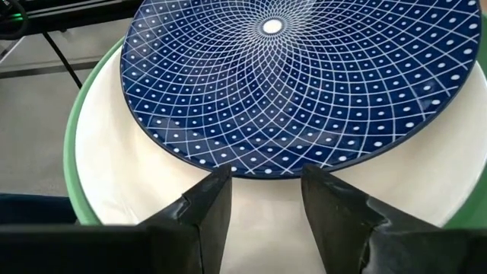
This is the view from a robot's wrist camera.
Q: If something struck the smooth white plate seen at <114, 159> on its right as seen in the photo, would the smooth white plate seen at <114, 159> move toward the edge or the middle of the frame?
(1) the edge
(2) the middle
A: (1) the edge
Q: If the arm reached for the image centre instead of the green plate seen at <70, 144>, which way would it need to shift to reach the green plate seen at <70, 144>, left or right?
(1) right
(2) left
A: (2) left
